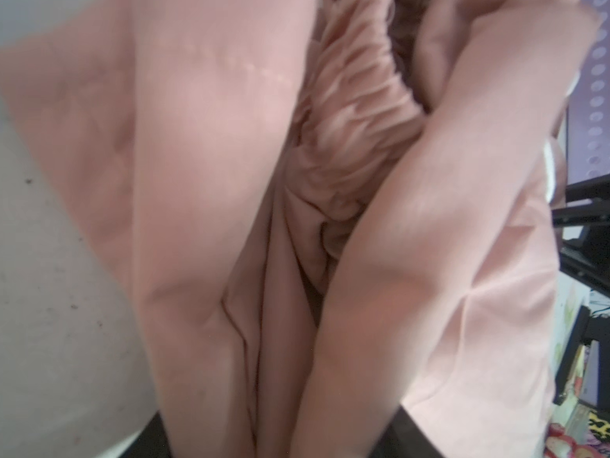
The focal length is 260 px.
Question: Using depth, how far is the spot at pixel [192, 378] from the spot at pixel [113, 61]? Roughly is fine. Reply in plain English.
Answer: About 0.08 m apart.

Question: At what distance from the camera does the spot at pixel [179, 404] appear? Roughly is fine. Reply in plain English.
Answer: About 0.06 m from the camera.

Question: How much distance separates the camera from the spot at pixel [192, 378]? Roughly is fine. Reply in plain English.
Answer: Approximately 0.06 m.

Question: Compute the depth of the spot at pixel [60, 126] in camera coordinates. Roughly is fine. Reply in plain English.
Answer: It's about 0.06 m away.

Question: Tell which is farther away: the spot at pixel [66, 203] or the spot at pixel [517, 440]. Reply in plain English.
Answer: The farther one is the spot at pixel [517, 440].

